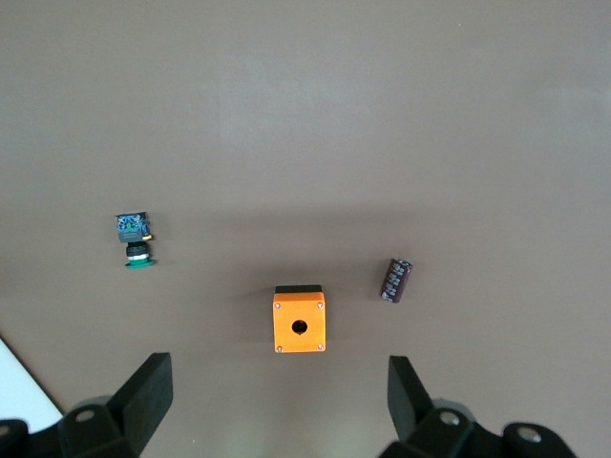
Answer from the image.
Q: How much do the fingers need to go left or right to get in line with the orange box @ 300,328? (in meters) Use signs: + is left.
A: -0.003
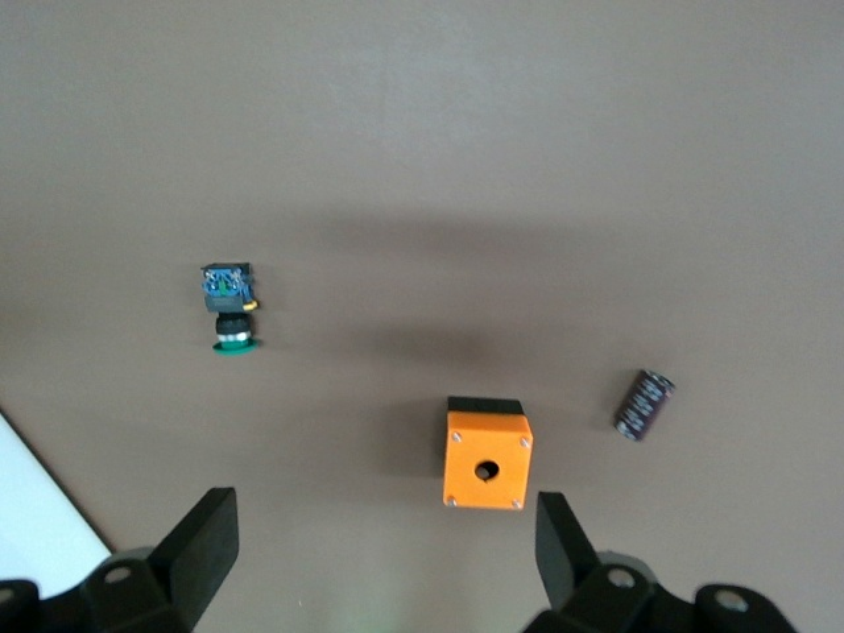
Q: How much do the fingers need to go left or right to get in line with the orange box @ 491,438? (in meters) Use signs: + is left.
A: -0.070
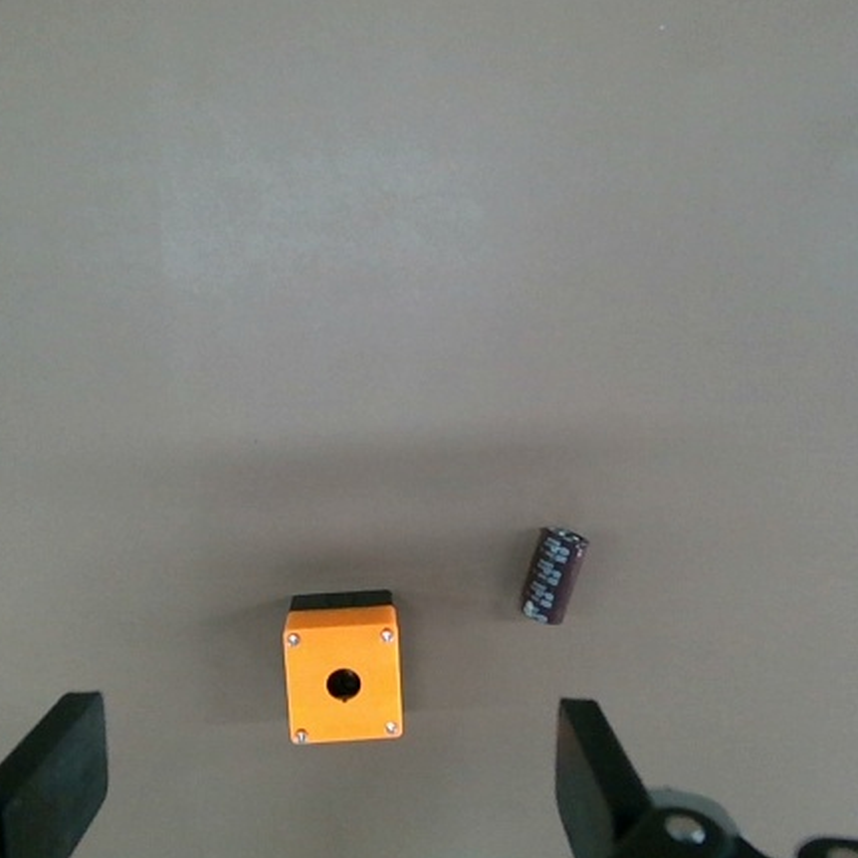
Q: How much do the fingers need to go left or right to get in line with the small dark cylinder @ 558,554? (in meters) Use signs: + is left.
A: -0.128
